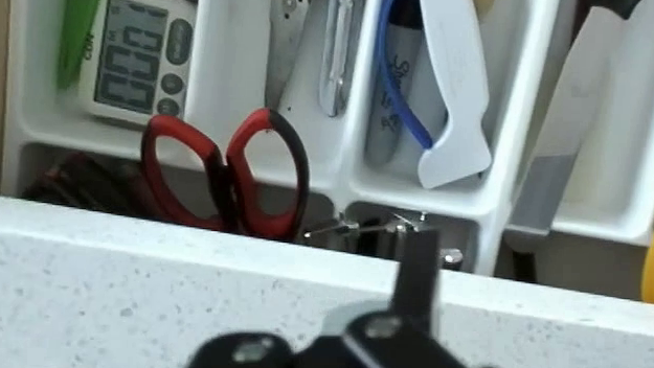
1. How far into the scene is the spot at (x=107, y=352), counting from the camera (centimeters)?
37.5
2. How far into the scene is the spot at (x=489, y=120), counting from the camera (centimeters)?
46.4
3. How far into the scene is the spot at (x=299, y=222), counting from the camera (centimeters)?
46.1
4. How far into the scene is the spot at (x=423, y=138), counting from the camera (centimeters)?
46.4
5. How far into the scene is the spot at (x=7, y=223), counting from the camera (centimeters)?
37.0
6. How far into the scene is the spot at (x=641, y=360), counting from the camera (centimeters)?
35.5
